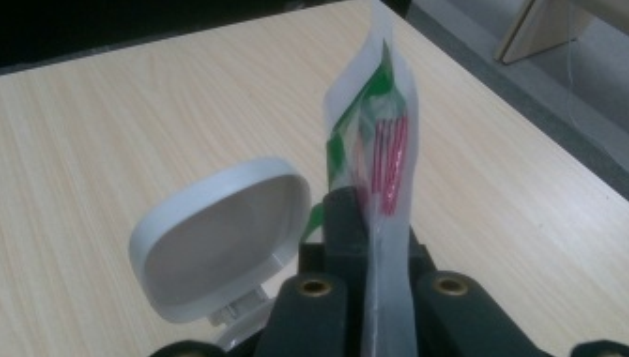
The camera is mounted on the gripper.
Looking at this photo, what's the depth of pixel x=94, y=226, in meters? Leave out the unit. 0.318
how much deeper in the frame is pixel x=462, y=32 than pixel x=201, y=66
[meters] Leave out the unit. 1.314
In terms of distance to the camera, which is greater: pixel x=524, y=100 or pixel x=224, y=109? pixel x=524, y=100
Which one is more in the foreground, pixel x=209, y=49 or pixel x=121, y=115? pixel x=121, y=115
